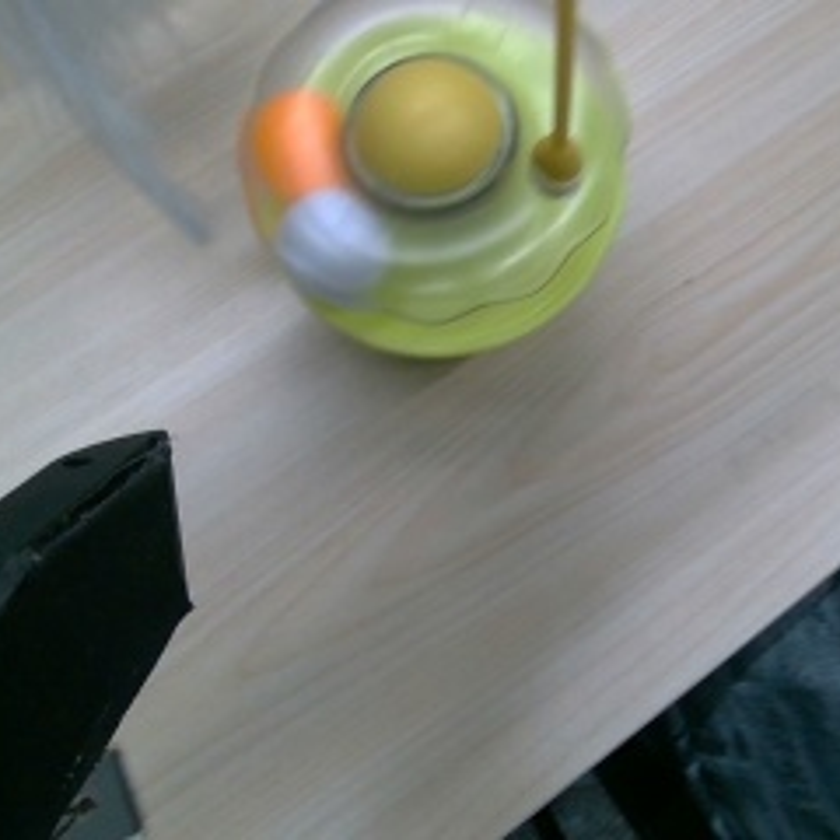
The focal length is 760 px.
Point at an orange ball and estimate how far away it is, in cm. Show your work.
Location: (295, 124)
Edge pixels: (254, 149), (341, 143)
Size in the image = sqrt((341 - 254)^2 + (149 - 143)^2) = 87 px
True size: about 2.0 cm
Depth = focal length * true size / size in the image = 760 * 2.0 / 87 = 17.5 cm
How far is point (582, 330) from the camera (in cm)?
21.3
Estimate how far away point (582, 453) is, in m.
0.206
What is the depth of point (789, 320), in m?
0.215
